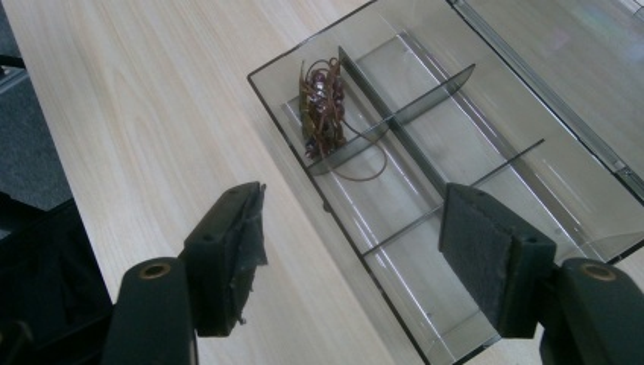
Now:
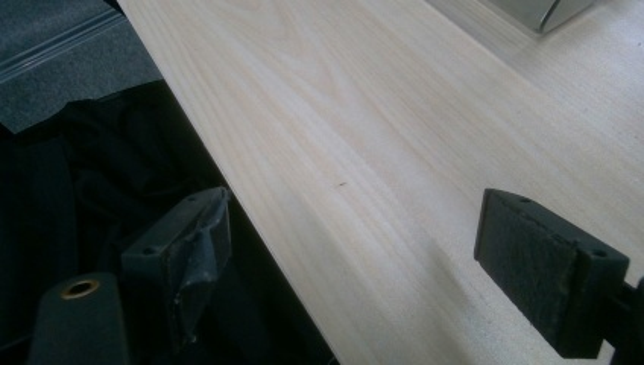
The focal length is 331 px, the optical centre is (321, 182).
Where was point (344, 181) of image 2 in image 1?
out of view
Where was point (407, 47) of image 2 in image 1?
[321, 336]
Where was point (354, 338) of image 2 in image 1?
out of view
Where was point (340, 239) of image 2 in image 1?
out of view
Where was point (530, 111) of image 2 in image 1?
out of view
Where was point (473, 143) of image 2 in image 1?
out of view
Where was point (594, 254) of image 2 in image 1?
on the gripper
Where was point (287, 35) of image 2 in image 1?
hidden
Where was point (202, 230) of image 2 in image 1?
on the gripper
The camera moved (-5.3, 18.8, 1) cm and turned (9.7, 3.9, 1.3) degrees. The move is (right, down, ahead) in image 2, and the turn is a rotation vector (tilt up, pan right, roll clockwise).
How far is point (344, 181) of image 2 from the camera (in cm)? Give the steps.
Match in image 1: out of view, so can't triangulate
Estimated depth ≈ 13.6 cm
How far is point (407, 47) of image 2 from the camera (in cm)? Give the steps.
Match in image 1: (321, 336)
Lens distortion: small
With the camera's turn undone = (321, 336) rotated by (-9.7, -3.9, -1.3) degrees = (302, 411)
Disparity in y = 411 - 47 = 364 px
Pixels from centre = 411 - 182 = 229 px
Depth = (focal length * move down - pixels from centre * move ahead) / disparity = (331 * 18.8 - 229 * 1) / 364 = (6222.8 - 229) / 364 = 5993.8 / 364 = 16.5 cm
